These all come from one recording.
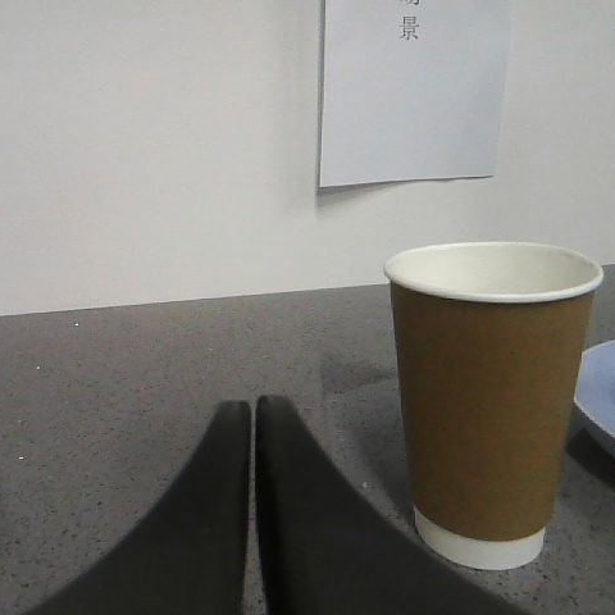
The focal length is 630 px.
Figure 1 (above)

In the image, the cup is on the right.
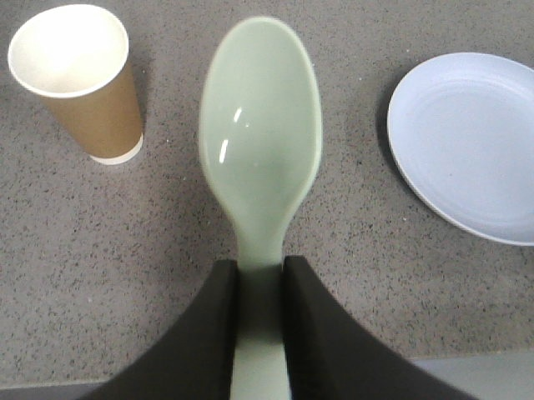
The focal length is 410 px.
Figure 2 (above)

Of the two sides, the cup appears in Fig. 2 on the left.
